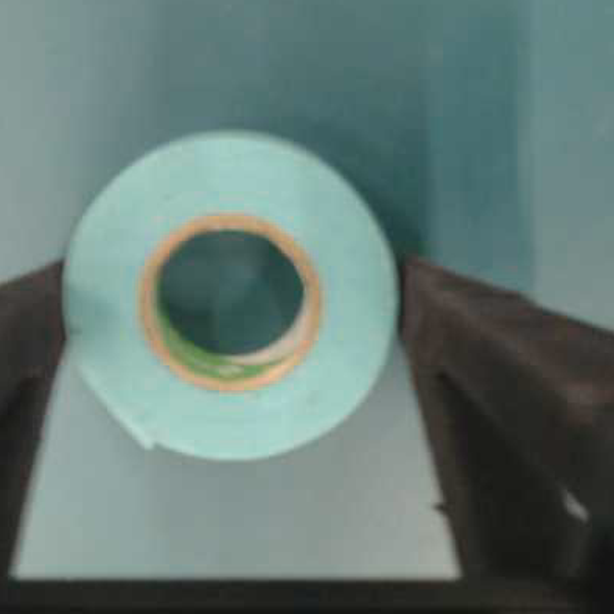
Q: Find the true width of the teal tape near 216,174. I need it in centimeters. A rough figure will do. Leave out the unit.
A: 5
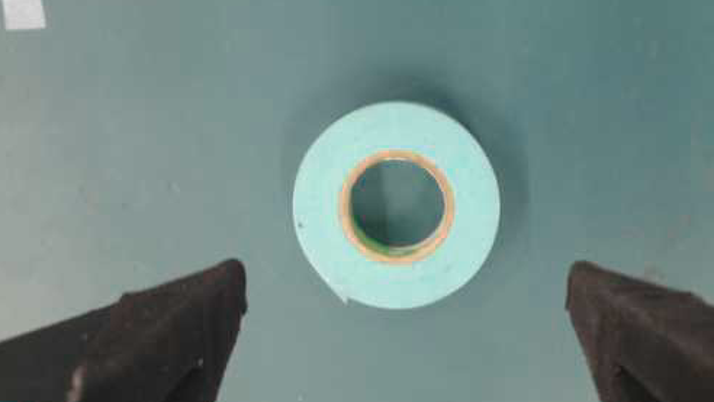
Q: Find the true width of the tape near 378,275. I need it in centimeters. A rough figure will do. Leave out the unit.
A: 5
